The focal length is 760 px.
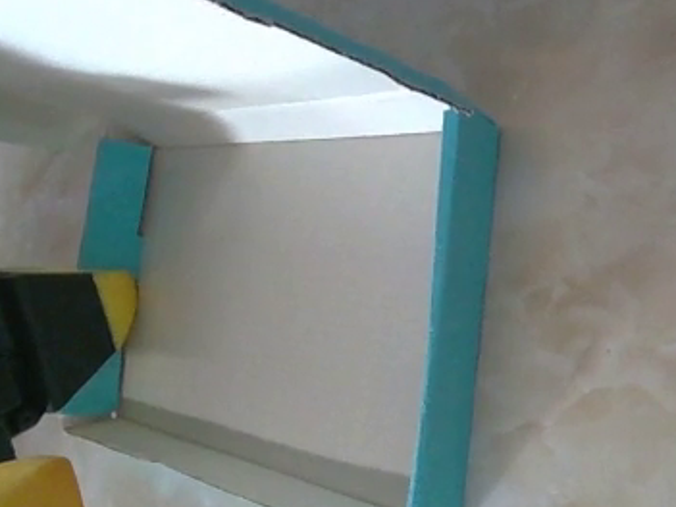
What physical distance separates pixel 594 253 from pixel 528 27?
0.258 ft

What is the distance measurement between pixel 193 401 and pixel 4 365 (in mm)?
78

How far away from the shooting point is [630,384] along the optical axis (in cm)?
20.5

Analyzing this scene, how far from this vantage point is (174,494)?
0.334 m

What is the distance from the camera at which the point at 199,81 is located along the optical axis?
257mm

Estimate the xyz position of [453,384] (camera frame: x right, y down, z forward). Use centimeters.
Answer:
(3.5, 3.9, 22.9)

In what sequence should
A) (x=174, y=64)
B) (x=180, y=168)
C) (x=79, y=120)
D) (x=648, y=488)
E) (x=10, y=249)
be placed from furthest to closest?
(x=10, y=249) → (x=180, y=168) → (x=79, y=120) → (x=174, y=64) → (x=648, y=488)

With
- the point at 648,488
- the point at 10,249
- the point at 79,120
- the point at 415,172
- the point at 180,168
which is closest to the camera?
the point at 648,488

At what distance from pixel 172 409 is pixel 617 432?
203 millimetres

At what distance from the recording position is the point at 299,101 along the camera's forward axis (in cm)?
26.9

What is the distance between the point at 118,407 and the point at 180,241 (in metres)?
0.085

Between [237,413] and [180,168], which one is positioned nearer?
[237,413]

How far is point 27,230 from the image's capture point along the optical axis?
0.456 meters

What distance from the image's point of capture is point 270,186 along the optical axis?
12.49 inches

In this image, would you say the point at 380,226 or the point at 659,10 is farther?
the point at 380,226

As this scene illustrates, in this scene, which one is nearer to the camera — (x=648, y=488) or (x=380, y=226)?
(x=648, y=488)

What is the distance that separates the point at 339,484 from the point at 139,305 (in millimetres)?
146

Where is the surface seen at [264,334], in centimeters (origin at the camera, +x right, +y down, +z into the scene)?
(-2.8, 3.2, 30.8)

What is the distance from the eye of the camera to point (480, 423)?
0.237 m

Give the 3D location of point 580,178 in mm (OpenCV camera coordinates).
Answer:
(73, -23, 222)

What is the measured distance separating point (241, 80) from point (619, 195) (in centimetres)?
12.5

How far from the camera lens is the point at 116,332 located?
34.4 cm

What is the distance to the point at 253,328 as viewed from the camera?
0.313 m
